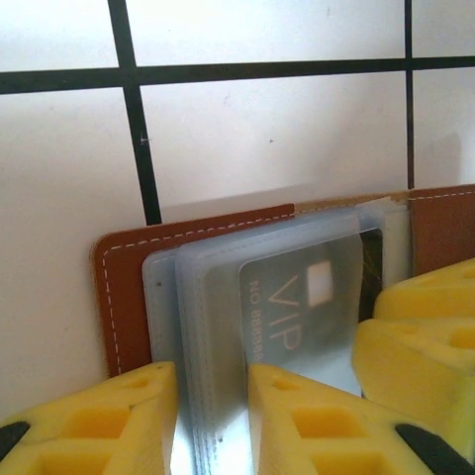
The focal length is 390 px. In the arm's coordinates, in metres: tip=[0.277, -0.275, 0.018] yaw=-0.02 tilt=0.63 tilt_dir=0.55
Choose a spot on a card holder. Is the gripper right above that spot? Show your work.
Card holder: pixel (119, 298)
Where the gripper would land: (209, 382)
Error right in the image ~ -0.019 m
Error up in the image ~ 0.022 m
Image right, in the arm's axes = (cos(yaw), sin(yaw)) = (cos(-0.02), sin(-0.02)) = (1.000, -0.020)
Image up, in the arm's axes = (-sin(yaw), cos(yaw)) = (0.020, 1.000)
Move = error right * image right + error up * image up = -0.019 * (1.000, -0.020) + 0.022 * (0.020, 1.000) = (-0.019, 0.022) m
Goal = tip + move = (0.277, -0.275) + (-0.019, 0.022) = (0.258, -0.253) m
Distance to move = sqrt((-0.019)**2 + 0.022**2) = 0.029 m
Lined up (within 0.02 m)? 0.029 >= 0.02, so no
